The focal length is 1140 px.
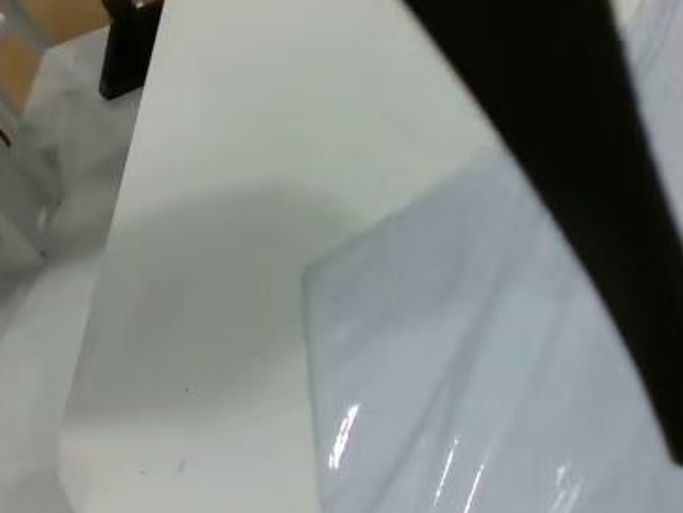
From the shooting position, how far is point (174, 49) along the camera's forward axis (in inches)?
23.39

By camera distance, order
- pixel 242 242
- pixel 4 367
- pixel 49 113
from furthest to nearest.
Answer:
1. pixel 49 113
2. pixel 4 367
3. pixel 242 242

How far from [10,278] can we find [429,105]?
2.417 ft

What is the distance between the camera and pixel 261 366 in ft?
1.341

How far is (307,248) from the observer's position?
1.443ft

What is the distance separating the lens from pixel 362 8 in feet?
1.752

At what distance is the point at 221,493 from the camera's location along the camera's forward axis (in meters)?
0.378

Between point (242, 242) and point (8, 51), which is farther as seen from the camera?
point (8, 51)

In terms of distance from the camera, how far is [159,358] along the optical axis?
1.435 ft

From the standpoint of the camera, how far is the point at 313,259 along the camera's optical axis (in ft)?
1.426

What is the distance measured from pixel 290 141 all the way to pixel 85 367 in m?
0.130

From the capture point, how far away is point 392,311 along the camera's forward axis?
39.6 centimetres

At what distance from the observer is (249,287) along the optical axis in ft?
1.446

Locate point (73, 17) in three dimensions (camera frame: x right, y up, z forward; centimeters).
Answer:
(-58.9, 52.4, 252.5)

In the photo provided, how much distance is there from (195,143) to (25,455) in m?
0.480

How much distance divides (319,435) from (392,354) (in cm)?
3.6

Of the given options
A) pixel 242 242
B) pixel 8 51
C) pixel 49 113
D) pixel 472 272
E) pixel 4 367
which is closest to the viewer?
pixel 472 272

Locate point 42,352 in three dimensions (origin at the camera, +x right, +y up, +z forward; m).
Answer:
(-0.264, -0.085, 0.994)

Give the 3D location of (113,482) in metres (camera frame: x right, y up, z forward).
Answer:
(-0.082, -0.081, 0.404)

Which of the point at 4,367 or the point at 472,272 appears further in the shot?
the point at 4,367

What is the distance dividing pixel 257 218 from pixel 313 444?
125mm

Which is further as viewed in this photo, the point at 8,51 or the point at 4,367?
the point at 8,51

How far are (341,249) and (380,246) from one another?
0.017 metres
